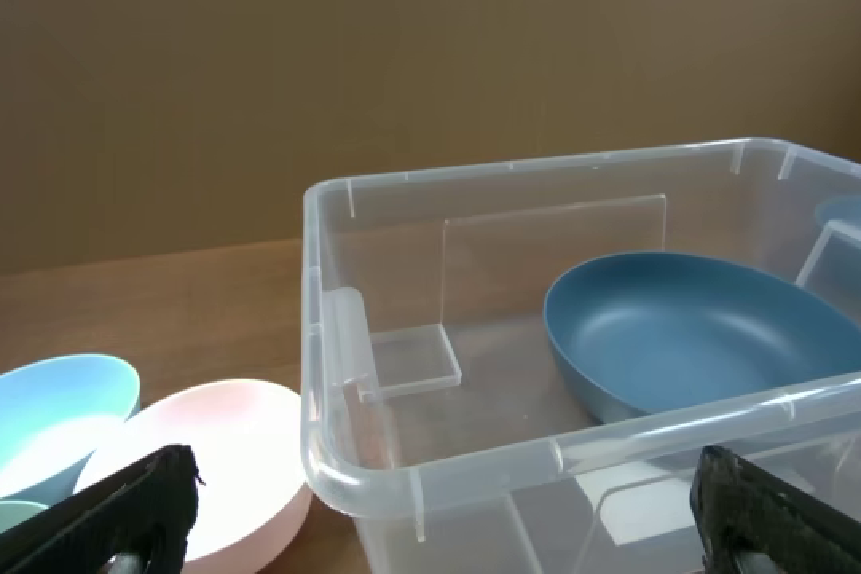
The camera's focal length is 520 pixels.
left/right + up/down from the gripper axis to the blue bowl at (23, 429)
It's 275 mm to the left and 156 mm down.
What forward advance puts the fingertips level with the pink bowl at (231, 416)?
Something like 174 mm.
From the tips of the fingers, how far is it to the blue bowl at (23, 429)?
My estimate: 367 mm.
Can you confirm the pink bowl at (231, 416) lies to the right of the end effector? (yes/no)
No.
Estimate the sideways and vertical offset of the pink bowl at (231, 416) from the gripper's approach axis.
The alignment correction needed for the pink bowl at (231, 416) in the gripper's frame is 131 mm to the left and 135 mm down.
